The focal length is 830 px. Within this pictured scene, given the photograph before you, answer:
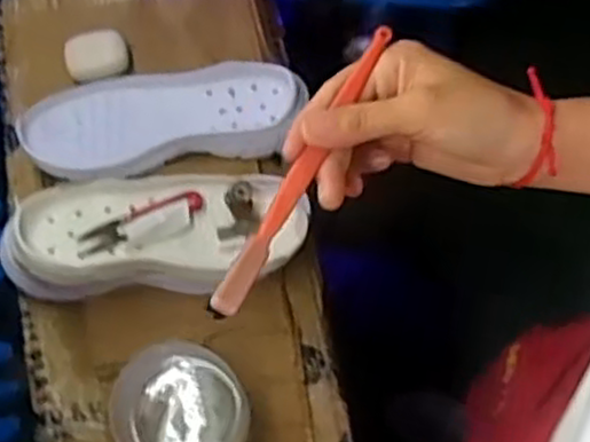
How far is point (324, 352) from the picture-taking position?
0.694 meters

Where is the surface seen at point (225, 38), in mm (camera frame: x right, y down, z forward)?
(-67, -175, 796)

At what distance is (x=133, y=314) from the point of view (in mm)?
691

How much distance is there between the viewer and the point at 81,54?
0.772 m

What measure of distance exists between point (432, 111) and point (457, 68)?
0.029 metres

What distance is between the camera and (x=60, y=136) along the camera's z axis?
0.730 meters

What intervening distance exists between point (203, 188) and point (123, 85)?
0.139 m

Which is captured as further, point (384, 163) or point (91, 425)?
point (91, 425)

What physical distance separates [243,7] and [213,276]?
302 mm

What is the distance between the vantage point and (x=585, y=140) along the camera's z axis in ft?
1.369

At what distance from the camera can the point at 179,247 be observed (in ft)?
2.151

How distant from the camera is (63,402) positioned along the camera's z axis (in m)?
0.678

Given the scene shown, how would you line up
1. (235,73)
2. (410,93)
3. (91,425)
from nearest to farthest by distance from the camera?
1. (410,93)
2. (91,425)
3. (235,73)

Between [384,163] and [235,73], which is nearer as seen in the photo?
[384,163]

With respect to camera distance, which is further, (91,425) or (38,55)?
(38,55)

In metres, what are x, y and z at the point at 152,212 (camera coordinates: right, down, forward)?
(-0.114, -0.007, 0.665)

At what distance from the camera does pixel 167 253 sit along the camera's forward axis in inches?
25.62

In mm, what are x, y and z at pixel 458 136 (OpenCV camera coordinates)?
(80, -41, 403)

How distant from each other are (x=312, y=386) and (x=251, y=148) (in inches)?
8.37

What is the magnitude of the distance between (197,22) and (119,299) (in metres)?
0.283

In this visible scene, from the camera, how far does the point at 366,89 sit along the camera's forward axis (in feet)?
1.379

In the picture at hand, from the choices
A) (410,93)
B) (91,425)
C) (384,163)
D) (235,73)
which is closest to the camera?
(410,93)

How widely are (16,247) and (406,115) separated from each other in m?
0.361
